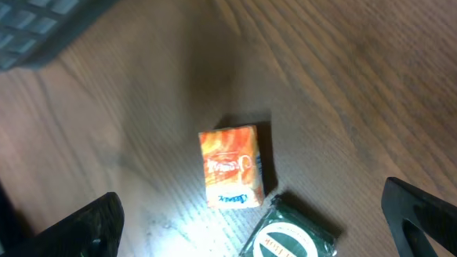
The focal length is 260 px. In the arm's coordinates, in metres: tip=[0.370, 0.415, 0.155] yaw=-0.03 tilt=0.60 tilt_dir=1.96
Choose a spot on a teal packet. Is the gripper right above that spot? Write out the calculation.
Teal packet: at (288, 236)
Going straight down, the gripper lands at: (289, 169)
Offset right in the picture ≈ 0.002 m
Offset up in the picture ≈ -0.056 m
Picture right, in the arm's axes = (cos(yaw), sin(yaw)) = (cos(-0.03), sin(-0.03)) = (1.000, -0.030)
Picture up, in the arm's axes = (-sin(yaw), cos(yaw)) = (0.030, 1.000)
Move = offset right * picture right + offset up * picture up = 0.002 * (1.000, -0.030) + (-0.056) * (0.030, 1.000) = (0.000, -0.056) m
Target = tip + move = (0.370, 0.415) + (0.000, -0.056) = (0.370, 0.359) m
Length of the move = sqrt(0.000^2 + (-0.056)^2) = 0.056 m
Lined up (within 0.02 m)? 0.056 >= 0.02, so no
